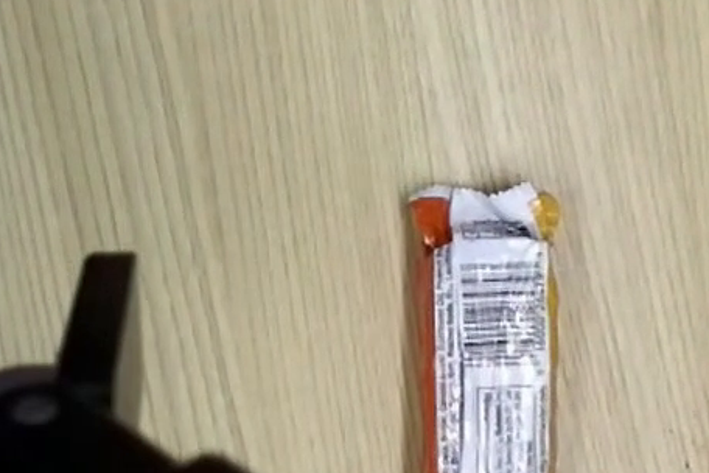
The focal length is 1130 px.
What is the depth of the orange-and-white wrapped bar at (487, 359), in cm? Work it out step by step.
Actual span ≈ 4.1 cm
Edges: (417, 361), (552, 359)
Apparent span = √((552 − 417)² + (361 − 359)²) = 135 px
Distance = focal length × actual span / apparent span = 1130 × 4.1 / 135 = 34.3 cm
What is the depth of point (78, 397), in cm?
11.5
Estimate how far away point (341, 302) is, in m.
0.37
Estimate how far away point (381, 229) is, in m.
0.37
